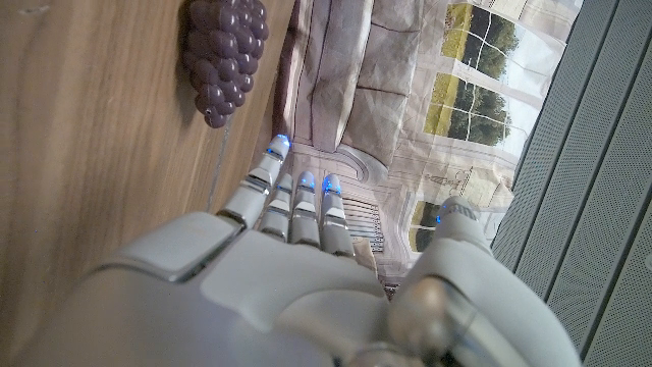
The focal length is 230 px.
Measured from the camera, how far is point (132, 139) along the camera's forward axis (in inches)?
6.74

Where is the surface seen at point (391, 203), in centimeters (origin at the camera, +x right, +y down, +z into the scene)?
(19.3, 3.4, 70.9)

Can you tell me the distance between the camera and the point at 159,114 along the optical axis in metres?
0.192

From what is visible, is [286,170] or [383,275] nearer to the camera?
[286,170]

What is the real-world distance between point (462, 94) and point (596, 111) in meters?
1.200

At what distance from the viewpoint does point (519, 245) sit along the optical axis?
134.5 cm

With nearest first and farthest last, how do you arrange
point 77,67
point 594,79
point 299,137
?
1. point 77,67
2. point 299,137
3. point 594,79

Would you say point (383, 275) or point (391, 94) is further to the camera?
point (383, 275)

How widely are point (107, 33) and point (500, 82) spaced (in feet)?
2.821

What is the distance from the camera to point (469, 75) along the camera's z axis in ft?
2.073

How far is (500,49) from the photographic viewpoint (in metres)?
0.658

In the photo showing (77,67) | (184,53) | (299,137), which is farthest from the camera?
(299,137)

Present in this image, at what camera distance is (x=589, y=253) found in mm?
1077

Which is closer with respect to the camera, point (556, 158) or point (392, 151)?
point (392, 151)

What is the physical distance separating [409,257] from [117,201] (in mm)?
679

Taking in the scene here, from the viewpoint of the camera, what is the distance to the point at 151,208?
0.726 ft

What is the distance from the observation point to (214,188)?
0.382 metres

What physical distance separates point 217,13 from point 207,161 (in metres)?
0.190

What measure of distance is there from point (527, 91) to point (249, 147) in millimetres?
846

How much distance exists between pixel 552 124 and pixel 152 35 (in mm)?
1776

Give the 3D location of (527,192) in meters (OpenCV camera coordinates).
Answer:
(1.140, 0.003, 1.310)

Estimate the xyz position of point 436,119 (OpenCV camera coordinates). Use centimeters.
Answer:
(29.7, -18.5, 63.1)

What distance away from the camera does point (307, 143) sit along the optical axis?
0.609 meters
